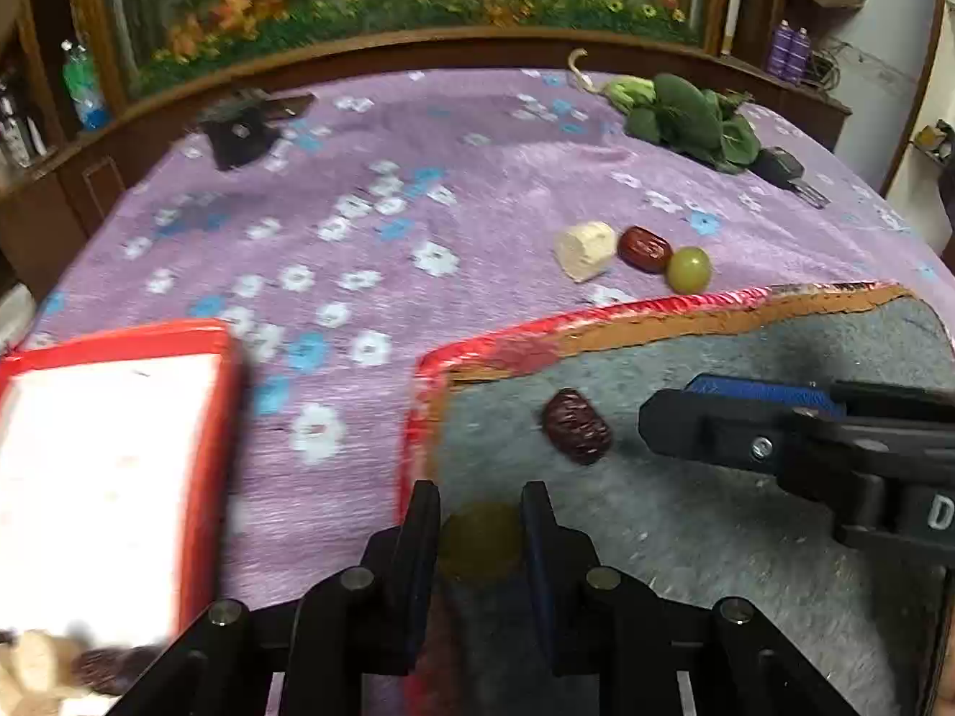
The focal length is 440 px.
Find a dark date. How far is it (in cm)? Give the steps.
Position in the image: (574, 426)
Edges: (550, 399), (600, 457)
Span in pixels = sqrt((600 - 550)**2 + (457 - 399)**2) = 77 px
Physical span ~ 2.6 cm
Distance from the camera = focal length * physical span / span in pixels = 440 * 2.6 / 77 = 14.9 cm
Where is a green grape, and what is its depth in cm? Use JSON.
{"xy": [690, 267], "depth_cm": 19.8}
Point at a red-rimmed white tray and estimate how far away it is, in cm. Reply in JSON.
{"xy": [122, 409], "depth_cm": 16.5}
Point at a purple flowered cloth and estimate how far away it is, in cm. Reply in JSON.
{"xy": [398, 224], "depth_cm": 24.9}
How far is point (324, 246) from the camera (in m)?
0.238
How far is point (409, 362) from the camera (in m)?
0.186
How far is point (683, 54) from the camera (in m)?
0.940
